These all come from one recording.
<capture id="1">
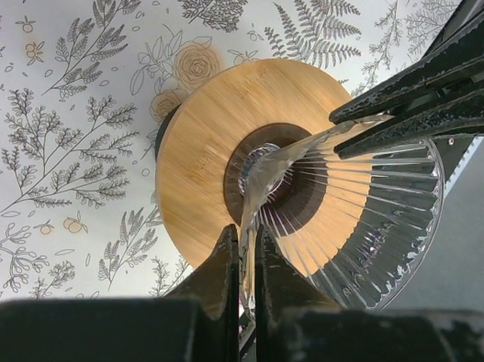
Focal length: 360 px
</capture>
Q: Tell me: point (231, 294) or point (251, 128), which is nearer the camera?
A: point (231, 294)
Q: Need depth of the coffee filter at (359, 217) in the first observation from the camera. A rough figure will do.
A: 19 cm
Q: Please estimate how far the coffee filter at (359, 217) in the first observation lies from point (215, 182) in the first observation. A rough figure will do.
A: 8 cm
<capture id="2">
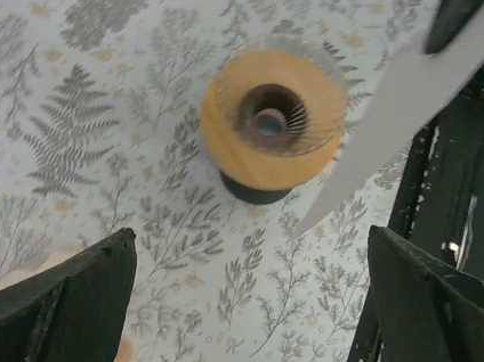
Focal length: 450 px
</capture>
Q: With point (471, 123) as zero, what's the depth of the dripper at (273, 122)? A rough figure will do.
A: -16 cm
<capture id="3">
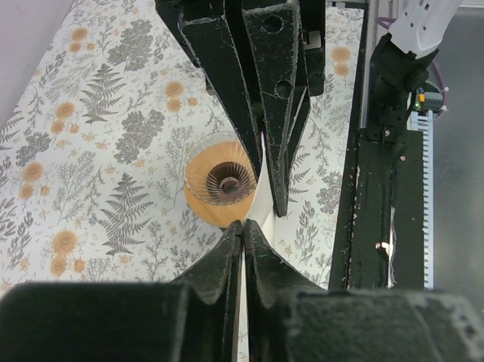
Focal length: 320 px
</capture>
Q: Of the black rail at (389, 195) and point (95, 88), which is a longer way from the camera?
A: point (95, 88)
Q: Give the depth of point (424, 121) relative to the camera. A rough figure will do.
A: 59 cm
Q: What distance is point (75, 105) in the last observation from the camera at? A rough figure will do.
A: 69 cm
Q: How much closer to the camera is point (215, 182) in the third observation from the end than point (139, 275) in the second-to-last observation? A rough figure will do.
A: 31 cm
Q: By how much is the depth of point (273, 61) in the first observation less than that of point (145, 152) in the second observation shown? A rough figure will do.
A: 34 cm
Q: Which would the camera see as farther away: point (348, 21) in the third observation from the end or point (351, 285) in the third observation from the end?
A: point (348, 21) in the third observation from the end
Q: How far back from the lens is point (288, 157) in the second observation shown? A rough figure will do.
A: 36 cm
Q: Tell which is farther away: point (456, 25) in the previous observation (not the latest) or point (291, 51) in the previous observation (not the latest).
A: point (291, 51) in the previous observation (not the latest)
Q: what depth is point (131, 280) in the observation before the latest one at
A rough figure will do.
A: 14 cm
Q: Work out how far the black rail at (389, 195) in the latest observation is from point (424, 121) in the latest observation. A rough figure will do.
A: 17 cm
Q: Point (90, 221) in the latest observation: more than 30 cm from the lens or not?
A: yes
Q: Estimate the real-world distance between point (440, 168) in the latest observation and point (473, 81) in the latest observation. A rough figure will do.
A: 21 cm
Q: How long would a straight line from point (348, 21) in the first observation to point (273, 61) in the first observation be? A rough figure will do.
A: 22 cm
